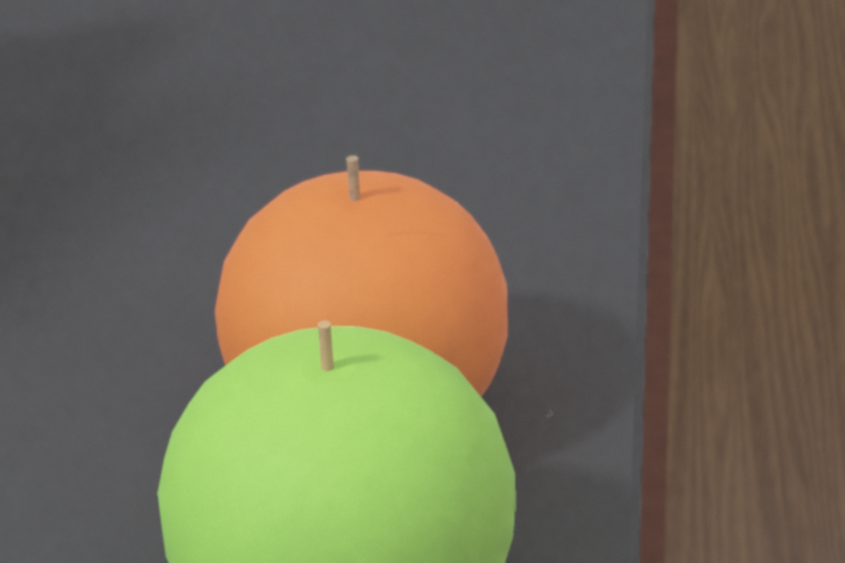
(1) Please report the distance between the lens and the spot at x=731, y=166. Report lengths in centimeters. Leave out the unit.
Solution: 211.0
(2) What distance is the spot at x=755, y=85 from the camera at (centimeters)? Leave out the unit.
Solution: 223.1
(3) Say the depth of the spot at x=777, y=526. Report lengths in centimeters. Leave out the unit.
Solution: 169.3
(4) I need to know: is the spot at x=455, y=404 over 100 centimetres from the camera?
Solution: no
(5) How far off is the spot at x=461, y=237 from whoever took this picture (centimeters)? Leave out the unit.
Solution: 51.2
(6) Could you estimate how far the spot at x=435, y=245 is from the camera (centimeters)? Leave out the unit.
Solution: 50.5
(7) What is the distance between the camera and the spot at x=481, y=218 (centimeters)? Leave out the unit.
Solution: 61.7
